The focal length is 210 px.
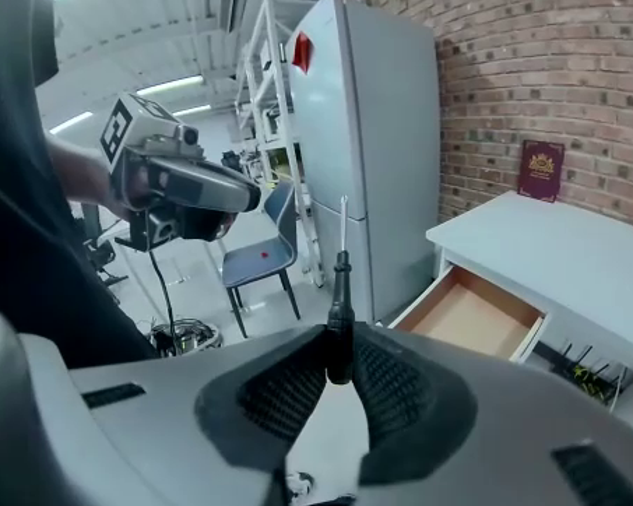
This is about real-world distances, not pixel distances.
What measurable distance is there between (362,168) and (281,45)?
984 millimetres

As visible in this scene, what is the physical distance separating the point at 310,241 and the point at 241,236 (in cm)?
148.2

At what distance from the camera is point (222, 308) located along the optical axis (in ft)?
4.931

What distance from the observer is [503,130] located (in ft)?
1.876

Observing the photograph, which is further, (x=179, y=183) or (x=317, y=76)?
(x=317, y=76)

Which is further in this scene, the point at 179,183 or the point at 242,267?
the point at 242,267

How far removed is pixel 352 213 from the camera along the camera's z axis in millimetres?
813

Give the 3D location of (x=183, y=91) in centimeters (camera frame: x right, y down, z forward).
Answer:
(-289.7, -319.3, 328.2)

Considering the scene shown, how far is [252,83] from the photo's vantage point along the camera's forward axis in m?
1.485

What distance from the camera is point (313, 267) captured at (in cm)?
147.6

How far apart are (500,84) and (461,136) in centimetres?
30.2

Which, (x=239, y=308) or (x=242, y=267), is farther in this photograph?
(x=239, y=308)

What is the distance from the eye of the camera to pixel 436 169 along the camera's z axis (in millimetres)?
882

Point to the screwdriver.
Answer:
(340, 306)

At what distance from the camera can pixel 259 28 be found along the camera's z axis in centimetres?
89.1

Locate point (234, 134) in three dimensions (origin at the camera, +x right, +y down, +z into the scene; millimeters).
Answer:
(-1962, -2626, 4245)

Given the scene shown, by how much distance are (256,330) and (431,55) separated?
1748 millimetres

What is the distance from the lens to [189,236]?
0.246 meters
